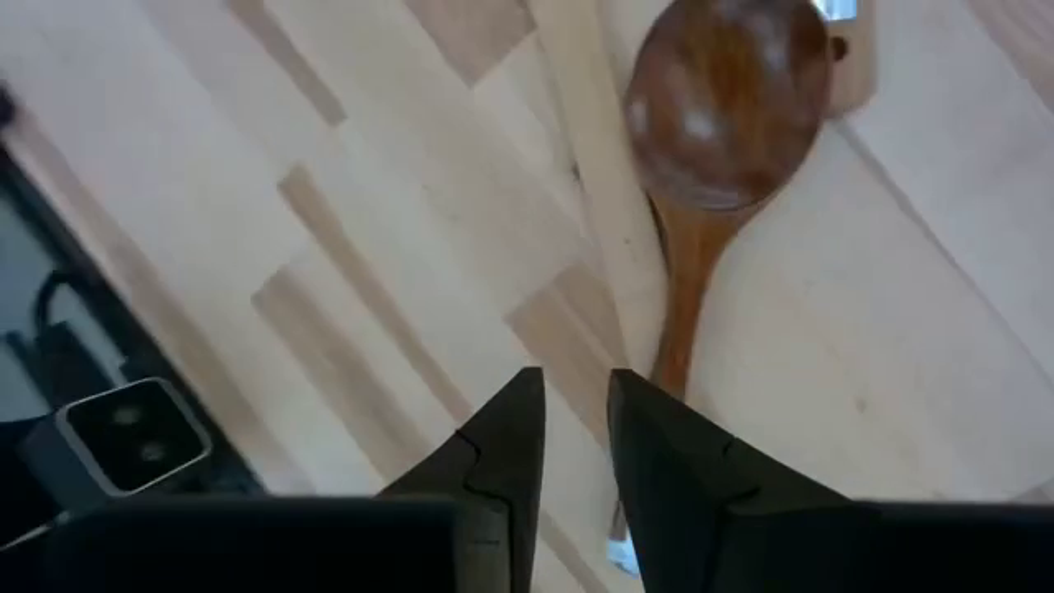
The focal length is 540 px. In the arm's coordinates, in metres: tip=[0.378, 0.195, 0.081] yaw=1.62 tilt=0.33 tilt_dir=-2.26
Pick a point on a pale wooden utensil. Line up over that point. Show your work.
Pale wooden utensil: pixel (620, 198)
Where the gripper would land: (617, 317)
Gap right in the picture ~ -0.001 m
Gap up in the picture ~ 0.043 m
Picture right, in the arm's axes = (cos(yaw), sin(yaw)) = (cos(1.62), sin(1.62)) = (-0.049, 0.999)
Picture up, in the arm's axes = (-sin(yaw), cos(yaw)) = (-0.999, -0.049)
Move = gap right * picture right + gap up * picture up = -0.001 * (-0.049, 0.999) + 0.043 * (-0.999, -0.049) = (-0.043, -0.003) m
Target = tip + move = (0.378, 0.195) + (-0.043, -0.003) = (0.335, 0.192) m
Length of the move = sqrt((-0.043)**2 + (-0.003)**2) = 0.043 m
Lined up before moving (within 0.02 m)? 0.043 >= 0.02, so no
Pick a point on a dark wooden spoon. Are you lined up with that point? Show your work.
Dark wooden spoon: pixel (723, 116)
Where the gripper would land: (617, 317)
Gap right in the picture ~ 0.030 m
Gap up in the picture ~ 0.065 m
Picture right, in the arm's axes = (cos(yaw), sin(yaw)) = (cos(1.62), sin(1.62)) = (-0.049, 0.999)
Picture up, in the arm's axes = (-sin(yaw), cos(yaw)) = (-0.999, -0.049)
Move = gap right * picture right + gap up * picture up = 0.030 * (-0.049, 0.999) + 0.065 * (-0.999, -0.049) = (-0.066, 0.027) m
Target = tip + move = (0.378, 0.195) + (-0.066, 0.027) = (0.312, 0.222) m
Length of the move = sqrt((-0.066)**2 + 0.027**2) = 0.071 m
Lined up (within 0.02 m)? 0.071 >= 0.02, so no
